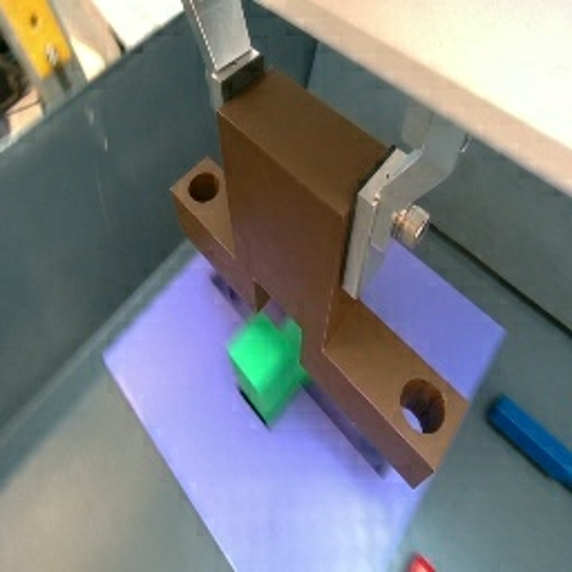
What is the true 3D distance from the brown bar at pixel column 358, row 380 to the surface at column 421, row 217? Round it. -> approx. 7 centimetres
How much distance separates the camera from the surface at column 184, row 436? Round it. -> approx. 25 centimetres
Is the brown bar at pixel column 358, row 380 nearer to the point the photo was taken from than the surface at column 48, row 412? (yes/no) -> yes
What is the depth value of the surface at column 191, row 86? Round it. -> approx. 34 centimetres
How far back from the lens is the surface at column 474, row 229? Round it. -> approx. 35 centimetres
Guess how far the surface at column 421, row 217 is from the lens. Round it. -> approx. 11 centimetres
